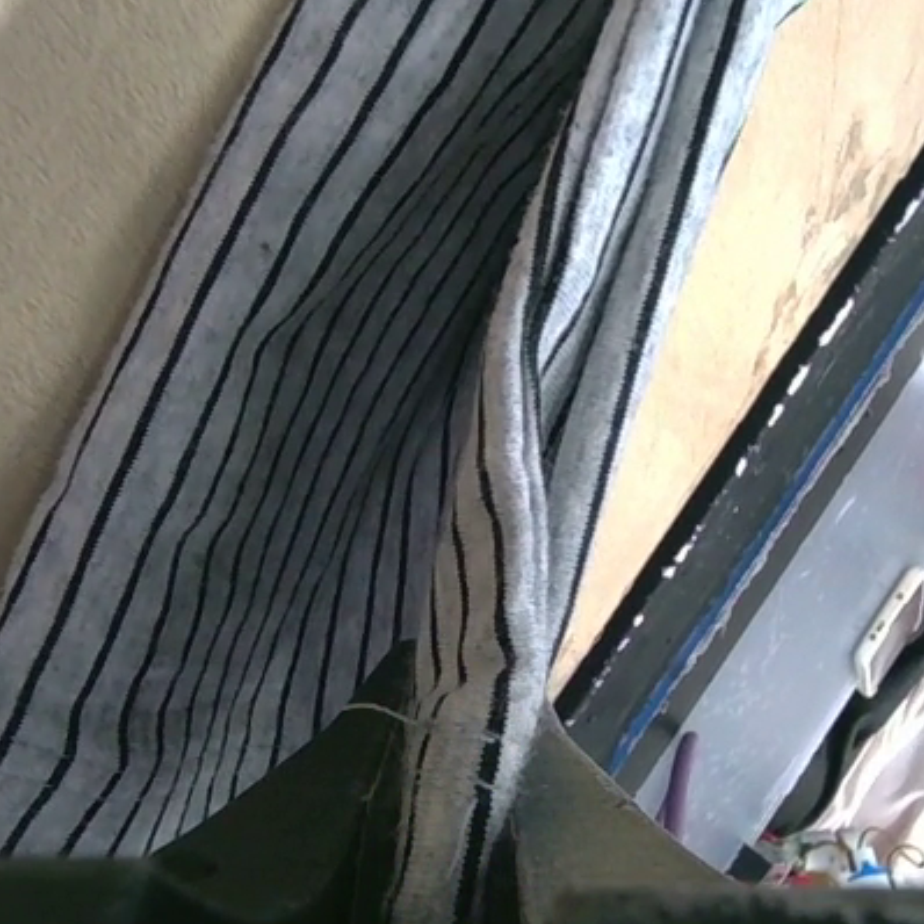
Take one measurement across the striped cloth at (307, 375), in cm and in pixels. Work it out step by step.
Physical size ≈ 5.8 cm
Endpoints: (136, 311), (605, 487)
Size in pixels = √((605 - 136)² + (487 - 311)²) = 501 px
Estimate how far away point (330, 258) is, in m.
0.128
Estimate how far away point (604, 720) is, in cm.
33.6
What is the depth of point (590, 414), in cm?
11.2
